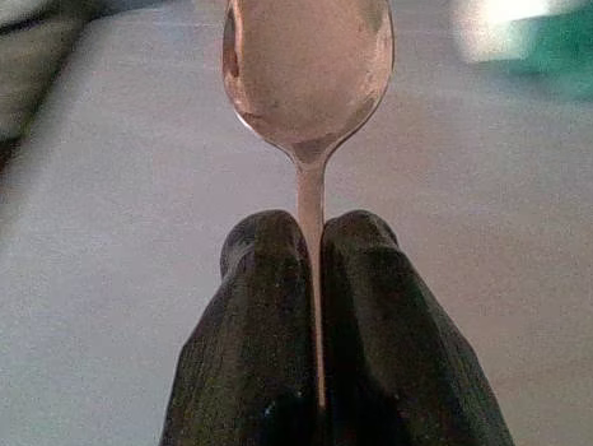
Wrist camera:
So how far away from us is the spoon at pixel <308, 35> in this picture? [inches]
~4.6 inches
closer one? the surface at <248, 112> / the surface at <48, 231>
the surface at <248, 112>
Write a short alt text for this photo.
Spoon held between two dark gripper fingers
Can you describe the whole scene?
Two dark gripper fingers point up from the bottom of the photo, with a shiny metal spoon pinched between them. Behind them is a pale, greyish surface. Blurry shapes sit at the top corners, including a green and white one on the right and something dark on the left.
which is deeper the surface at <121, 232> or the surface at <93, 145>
the surface at <93, 145>
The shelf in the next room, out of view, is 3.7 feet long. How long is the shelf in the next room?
The shelf in the next room is 3.7 feet long.
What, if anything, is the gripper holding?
The gripper is holding a metal spoon by its handle.
